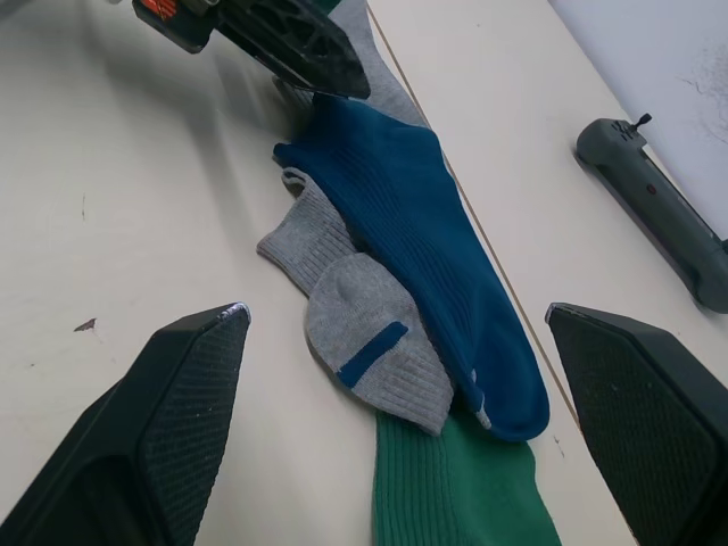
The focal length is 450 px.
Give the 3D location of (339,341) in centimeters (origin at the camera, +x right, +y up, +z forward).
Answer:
(-1.0, -2.9, 18.3)

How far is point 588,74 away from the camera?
0.570m

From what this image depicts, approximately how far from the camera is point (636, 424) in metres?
0.072

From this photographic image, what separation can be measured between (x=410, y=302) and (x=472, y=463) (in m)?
0.074

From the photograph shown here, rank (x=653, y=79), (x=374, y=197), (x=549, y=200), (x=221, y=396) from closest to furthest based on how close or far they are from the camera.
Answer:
(x=221, y=396)
(x=374, y=197)
(x=549, y=200)
(x=653, y=79)

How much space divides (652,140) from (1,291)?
0.657 metres

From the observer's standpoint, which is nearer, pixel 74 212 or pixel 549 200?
pixel 74 212

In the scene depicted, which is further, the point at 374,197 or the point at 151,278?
the point at 374,197

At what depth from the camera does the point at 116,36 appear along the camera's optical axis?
0.708 ft

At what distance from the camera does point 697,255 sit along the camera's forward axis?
389 millimetres

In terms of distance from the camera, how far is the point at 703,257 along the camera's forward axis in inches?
15.23

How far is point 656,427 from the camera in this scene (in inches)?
2.64

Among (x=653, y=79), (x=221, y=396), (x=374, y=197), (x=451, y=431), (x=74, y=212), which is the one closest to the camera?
(x=221, y=396)

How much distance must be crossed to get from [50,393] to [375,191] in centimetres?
16.0

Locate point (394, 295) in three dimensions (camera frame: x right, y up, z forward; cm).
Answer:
(1.3, -1.1, 19.5)

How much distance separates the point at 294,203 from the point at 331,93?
5.7cm

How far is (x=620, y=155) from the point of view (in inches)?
15.68

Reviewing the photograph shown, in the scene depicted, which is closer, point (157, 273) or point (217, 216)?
point (157, 273)

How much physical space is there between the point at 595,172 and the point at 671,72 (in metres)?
0.237

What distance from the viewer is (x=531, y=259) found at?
300 mm

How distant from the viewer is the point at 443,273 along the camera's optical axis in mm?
217

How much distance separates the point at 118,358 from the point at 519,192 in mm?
286

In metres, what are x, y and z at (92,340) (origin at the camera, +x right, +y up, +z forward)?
(-0.092, -0.024, 0.149)
